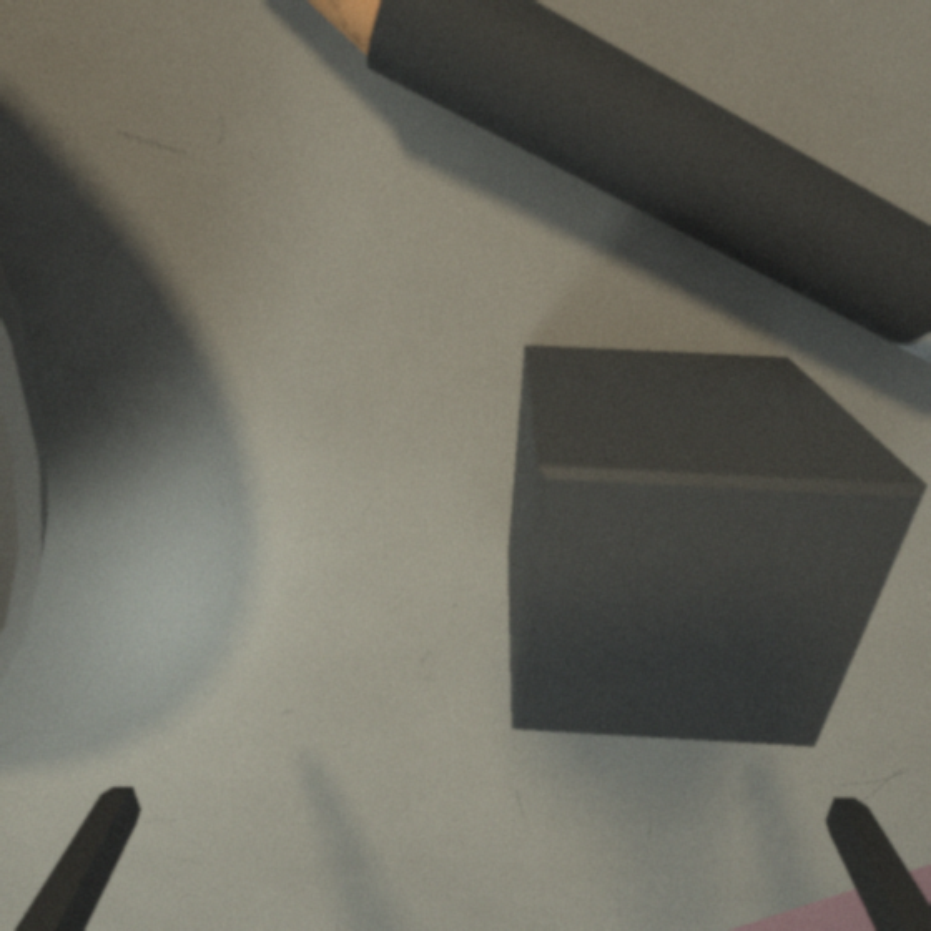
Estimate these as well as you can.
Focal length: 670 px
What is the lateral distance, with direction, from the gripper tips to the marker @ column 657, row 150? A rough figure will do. Right by 2 cm.
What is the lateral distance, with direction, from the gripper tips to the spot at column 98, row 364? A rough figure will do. Left by 7 cm.
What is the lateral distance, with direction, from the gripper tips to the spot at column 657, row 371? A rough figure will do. Right by 3 cm.
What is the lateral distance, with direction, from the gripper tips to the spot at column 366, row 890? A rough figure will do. Left by 3 cm.
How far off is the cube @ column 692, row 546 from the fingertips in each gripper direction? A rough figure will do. Right by 2 cm, up by 5 cm, forward by 0 cm.
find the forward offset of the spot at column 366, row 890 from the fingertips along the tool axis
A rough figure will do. Around 5 cm.
